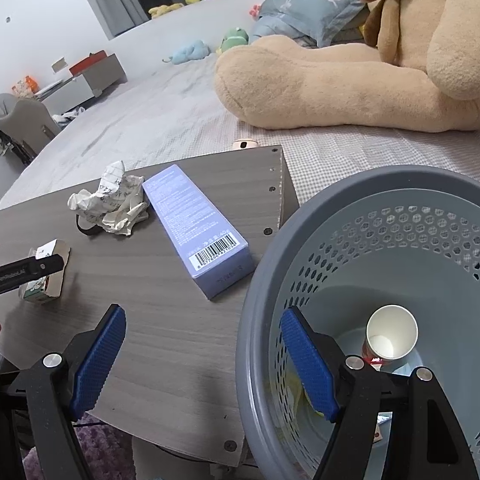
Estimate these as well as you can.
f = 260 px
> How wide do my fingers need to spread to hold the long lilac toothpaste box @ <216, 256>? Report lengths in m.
Around 0.044 meters, I'd say.
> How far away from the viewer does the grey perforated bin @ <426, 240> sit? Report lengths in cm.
About 19.0 centimeters.
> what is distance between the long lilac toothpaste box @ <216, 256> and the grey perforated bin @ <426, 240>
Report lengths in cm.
Around 21.0 centimeters, point to point.
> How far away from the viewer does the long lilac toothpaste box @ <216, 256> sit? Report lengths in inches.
Depth: 7.0 inches.
